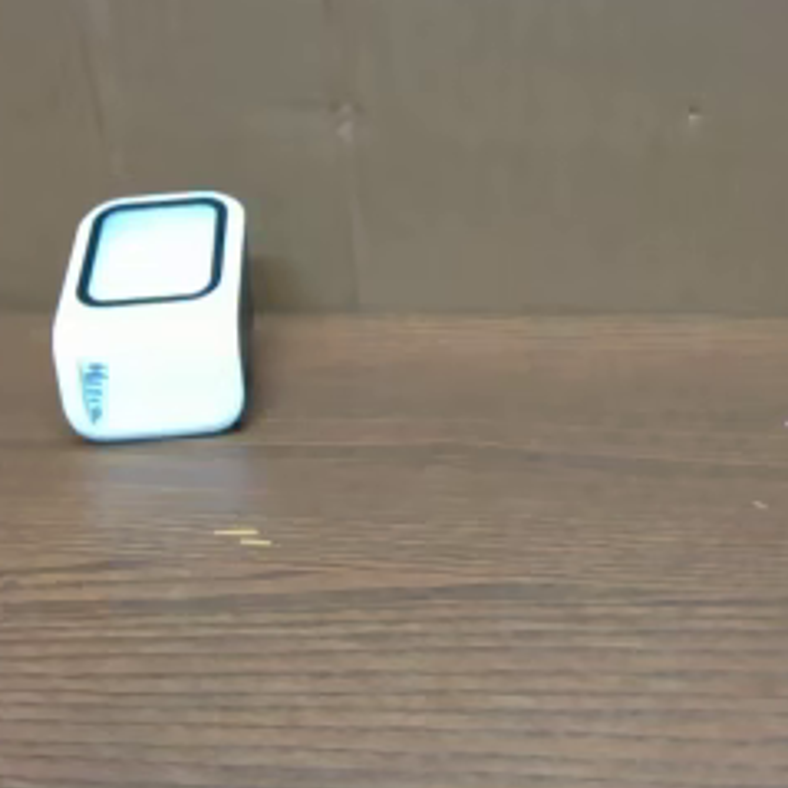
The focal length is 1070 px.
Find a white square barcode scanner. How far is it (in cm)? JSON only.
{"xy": [150, 331], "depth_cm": 51.4}
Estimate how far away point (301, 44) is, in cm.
60.2
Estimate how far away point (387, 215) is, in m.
0.636
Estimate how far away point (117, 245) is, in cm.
55.7
